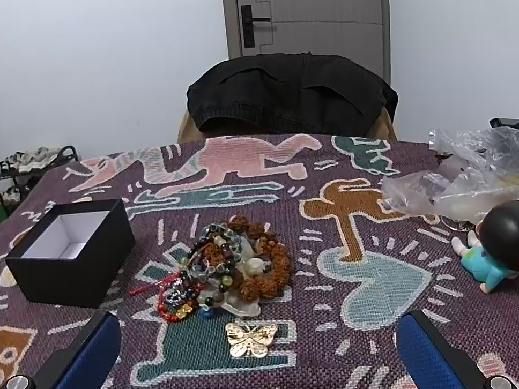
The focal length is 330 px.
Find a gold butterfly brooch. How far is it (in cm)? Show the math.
Pixel: (247, 343)
Edges: (228, 340), (273, 340)
Apparent size = 273 − 228 = 45 px
Real size ≈ 3.5 cm
Depth = focal length × real size ÷ apparent size = 330 × 3.5 ÷ 45 = 25.7 cm
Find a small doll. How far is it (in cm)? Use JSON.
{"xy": [503, 248], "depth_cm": 22.5}
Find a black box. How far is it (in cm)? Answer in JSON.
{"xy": [68, 261], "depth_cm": 25.9}
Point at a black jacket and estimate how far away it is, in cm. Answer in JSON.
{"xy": [280, 94], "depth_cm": 74.2}
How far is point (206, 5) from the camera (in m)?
1.457
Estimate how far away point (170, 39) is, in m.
1.545
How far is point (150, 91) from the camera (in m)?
1.689
